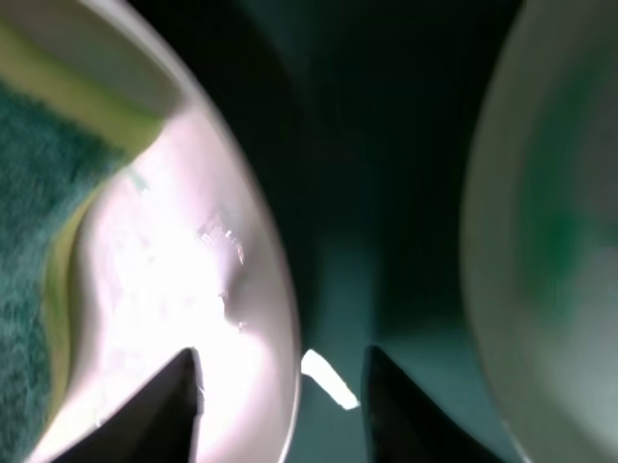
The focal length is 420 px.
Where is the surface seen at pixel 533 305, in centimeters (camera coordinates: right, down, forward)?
(4.4, 1.5, 8.6)

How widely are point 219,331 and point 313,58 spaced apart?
0.067 m

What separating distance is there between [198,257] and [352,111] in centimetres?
4.8

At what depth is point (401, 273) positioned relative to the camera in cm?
9.4

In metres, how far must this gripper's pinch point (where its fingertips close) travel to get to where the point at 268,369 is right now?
0.012

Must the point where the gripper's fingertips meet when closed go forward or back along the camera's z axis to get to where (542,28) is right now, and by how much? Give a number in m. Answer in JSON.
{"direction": "back", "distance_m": 0.023}

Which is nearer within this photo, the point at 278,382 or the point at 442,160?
the point at 442,160

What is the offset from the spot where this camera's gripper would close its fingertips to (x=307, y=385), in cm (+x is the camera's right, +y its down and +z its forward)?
(0.7, 0.6, 1.4)

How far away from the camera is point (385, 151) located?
0.285 feet

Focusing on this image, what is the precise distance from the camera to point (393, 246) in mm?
92

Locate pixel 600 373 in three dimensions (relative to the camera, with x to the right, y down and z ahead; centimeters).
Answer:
(5.8, 2.9, 8.8)

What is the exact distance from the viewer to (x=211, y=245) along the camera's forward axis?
0.314 ft

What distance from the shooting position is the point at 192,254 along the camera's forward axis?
0.319 ft

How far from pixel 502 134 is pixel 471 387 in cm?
5.8

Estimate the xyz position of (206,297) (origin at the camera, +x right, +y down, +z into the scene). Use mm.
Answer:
(-25, 16, 101)

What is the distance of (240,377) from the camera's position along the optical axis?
0.358 ft

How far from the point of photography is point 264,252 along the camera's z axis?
0.095 metres

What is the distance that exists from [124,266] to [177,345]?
0.081 feet

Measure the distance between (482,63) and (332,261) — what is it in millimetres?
49

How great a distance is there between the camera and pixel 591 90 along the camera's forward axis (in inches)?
2.87

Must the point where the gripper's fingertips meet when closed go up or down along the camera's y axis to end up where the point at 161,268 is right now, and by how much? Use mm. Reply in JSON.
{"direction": "up", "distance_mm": 25}

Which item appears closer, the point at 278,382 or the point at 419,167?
the point at 419,167

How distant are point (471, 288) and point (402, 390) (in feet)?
0.090

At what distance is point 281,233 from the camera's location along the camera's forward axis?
0.312ft
